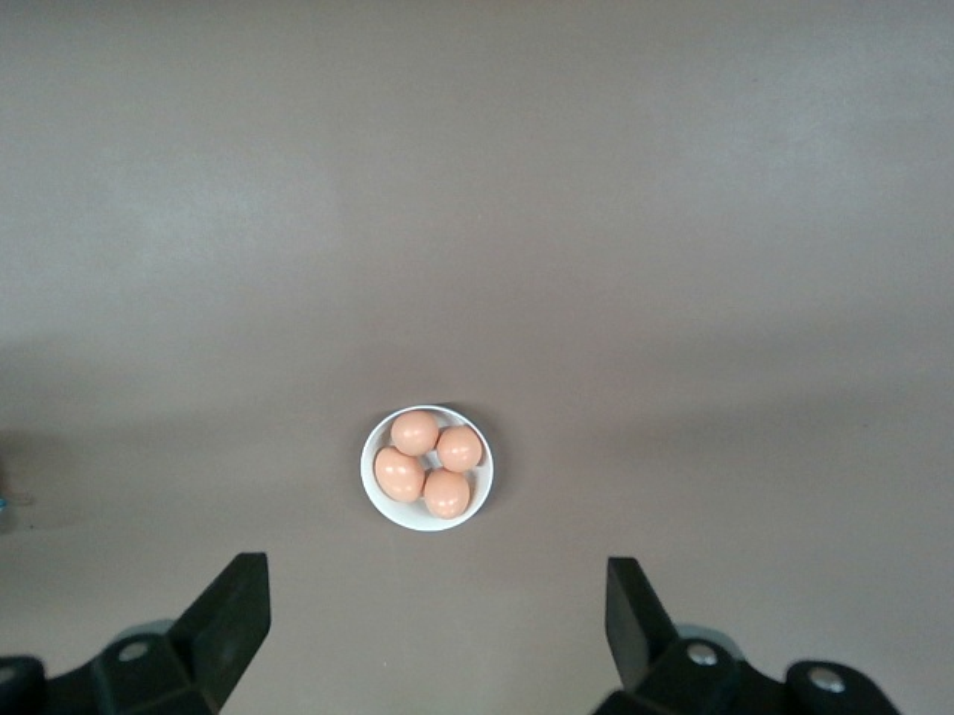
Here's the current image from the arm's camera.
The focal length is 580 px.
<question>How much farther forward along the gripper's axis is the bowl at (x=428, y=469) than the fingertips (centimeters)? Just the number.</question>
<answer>36.7</answer>
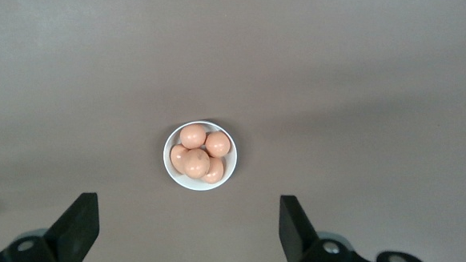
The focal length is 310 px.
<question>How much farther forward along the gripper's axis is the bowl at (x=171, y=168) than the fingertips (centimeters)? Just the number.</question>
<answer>33.8</answer>
